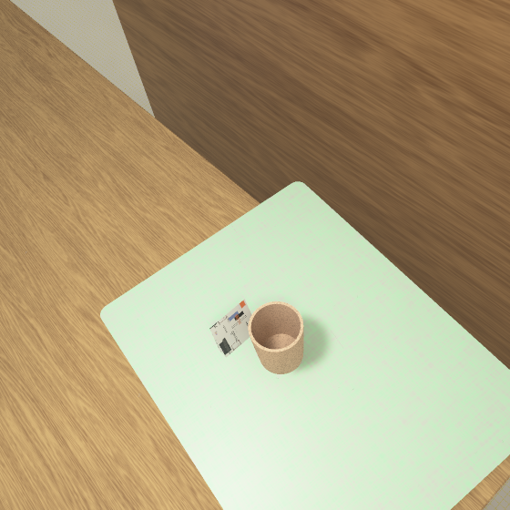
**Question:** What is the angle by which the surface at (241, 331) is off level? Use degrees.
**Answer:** 77

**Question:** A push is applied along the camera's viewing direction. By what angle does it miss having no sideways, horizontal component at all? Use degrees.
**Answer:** 33

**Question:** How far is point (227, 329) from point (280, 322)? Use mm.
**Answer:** 66

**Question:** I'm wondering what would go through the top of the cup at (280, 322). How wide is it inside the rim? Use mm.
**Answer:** 57

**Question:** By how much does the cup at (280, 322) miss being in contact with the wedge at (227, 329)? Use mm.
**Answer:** 16

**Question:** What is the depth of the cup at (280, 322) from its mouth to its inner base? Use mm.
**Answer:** 76

